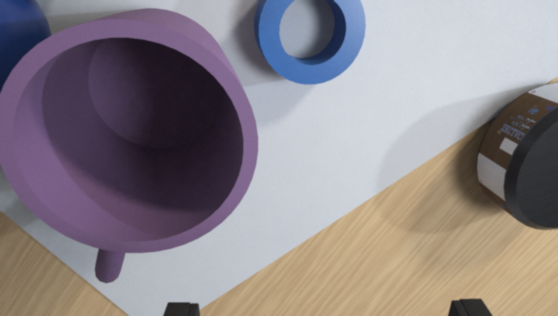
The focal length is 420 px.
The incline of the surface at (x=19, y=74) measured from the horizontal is 0°.
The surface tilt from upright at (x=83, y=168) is 2°.
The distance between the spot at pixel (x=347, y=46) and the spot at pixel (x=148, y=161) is 0.111 m.
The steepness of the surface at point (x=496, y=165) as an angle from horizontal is 90°.
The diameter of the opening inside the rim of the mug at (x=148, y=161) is 0.070 m.
